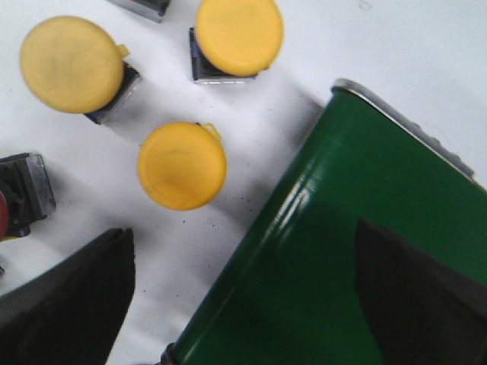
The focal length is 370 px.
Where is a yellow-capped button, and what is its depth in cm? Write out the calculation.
Pixel: (239, 33)
Opposite edges: (196, 38), (282, 38)
Size in pixels = 282 − 196 = 86 px
Actual size ≈ 3.7 cm
Distance = focal length × actual size / size in pixels = 370 × 3.7 / 86 = 15.9 cm
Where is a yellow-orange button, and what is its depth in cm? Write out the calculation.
Pixel: (71, 64)
Opposite edges: (51, 105), (92, 22)
Size in pixels = √((92 − 51)² + (105 − 22)²) = 93 px
Actual size ≈ 3.7 cm
Distance = focal length × actual size / size in pixels = 370 × 3.7 / 93 = 14.7 cm
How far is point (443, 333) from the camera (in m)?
0.074
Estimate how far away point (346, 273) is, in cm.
18.2
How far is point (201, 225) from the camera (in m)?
0.237
